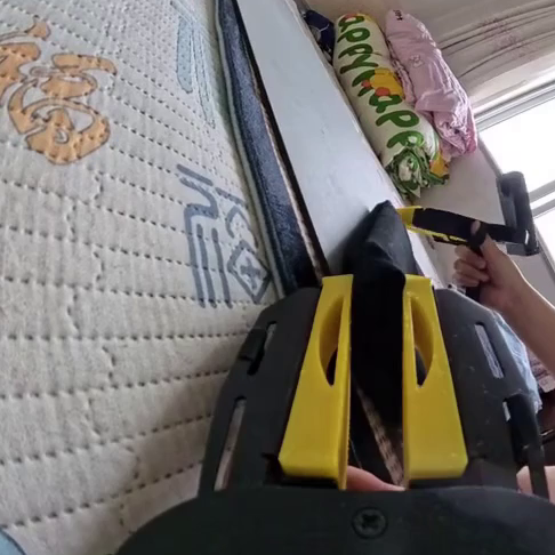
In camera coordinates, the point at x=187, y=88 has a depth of 20.6 cm.
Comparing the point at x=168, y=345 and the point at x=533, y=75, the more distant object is the point at x=533, y=75.
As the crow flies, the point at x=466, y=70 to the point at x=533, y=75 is 51.6 cm.
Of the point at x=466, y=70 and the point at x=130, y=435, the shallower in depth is the point at x=130, y=435.
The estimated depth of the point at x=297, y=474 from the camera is 6.4 cm.
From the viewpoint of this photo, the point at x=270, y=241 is 20.7 cm away.
